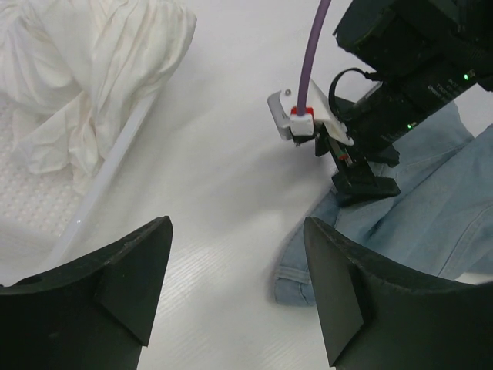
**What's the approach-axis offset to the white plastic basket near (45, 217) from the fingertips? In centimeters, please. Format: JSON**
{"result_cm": 12.0}

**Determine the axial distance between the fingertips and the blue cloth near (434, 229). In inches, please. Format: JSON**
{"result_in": 4.6}

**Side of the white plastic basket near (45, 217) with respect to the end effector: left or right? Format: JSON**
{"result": "left"}

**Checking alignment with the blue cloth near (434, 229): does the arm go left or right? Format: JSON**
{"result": "right"}

